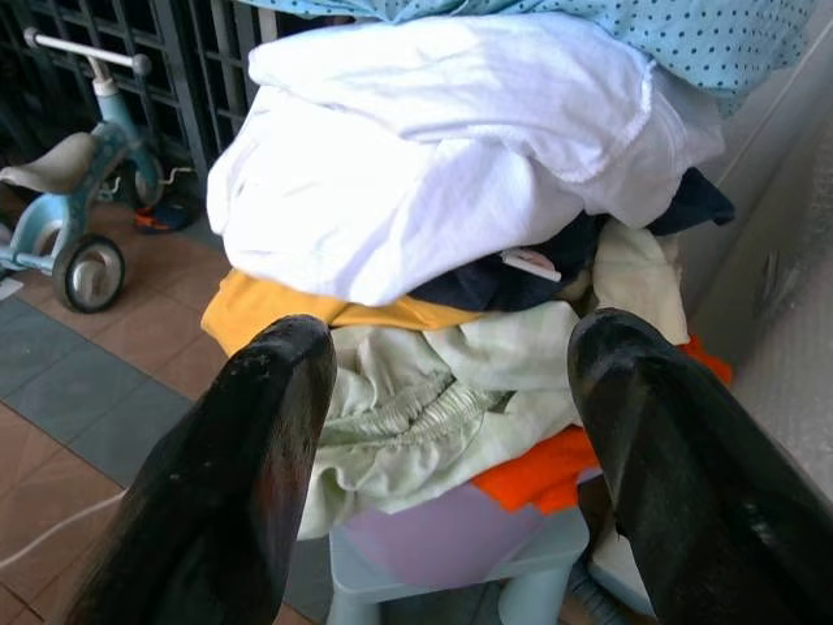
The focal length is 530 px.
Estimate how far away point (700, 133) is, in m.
0.25
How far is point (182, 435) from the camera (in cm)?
6.3
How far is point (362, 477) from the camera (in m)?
0.27
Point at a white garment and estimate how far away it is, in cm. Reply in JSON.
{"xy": [430, 156], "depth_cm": 23.5}
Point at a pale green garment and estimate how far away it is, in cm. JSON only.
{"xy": [430, 417], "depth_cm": 29.1}
